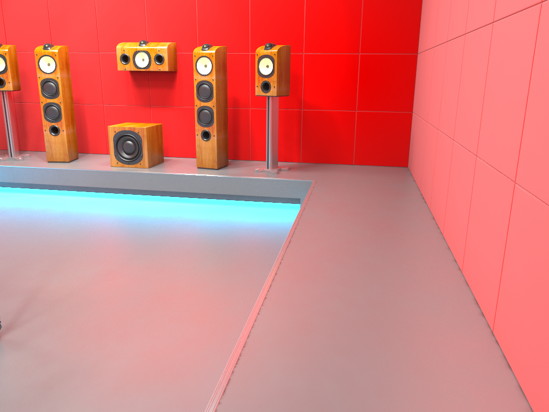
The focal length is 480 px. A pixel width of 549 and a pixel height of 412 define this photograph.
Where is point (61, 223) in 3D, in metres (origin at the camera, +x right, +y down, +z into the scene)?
(-1.54, 0.13, 3.44)

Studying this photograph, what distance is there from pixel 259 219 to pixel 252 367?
2.27 meters

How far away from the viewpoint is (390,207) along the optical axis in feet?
9.97

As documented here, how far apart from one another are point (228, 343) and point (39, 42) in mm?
4132

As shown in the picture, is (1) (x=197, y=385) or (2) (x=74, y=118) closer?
(1) (x=197, y=385)

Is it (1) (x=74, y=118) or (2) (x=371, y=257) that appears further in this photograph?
(1) (x=74, y=118)

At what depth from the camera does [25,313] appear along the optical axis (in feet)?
7.07

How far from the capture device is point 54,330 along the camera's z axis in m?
2.01

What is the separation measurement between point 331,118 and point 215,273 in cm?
231

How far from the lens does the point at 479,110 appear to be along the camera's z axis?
189cm

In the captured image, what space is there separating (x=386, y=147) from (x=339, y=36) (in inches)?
42.6

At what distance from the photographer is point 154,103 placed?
4667mm

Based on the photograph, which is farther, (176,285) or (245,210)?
(245,210)

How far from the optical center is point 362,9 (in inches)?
162

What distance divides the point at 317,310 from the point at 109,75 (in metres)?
3.85

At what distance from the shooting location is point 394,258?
218 cm

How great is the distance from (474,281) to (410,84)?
9.16 ft

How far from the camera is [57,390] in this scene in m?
1.63

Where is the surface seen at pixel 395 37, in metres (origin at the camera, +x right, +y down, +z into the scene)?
(1.05, -1.46, 4.13)

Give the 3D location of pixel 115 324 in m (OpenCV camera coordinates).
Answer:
(-0.69, 0.51, 2.07)

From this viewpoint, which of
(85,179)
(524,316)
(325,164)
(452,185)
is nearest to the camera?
(524,316)

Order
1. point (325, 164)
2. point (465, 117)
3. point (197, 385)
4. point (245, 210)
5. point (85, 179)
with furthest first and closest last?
point (325, 164) → point (85, 179) → point (245, 210) → point (465, 117) → point (197, 385)

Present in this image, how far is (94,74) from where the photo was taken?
4.70 m
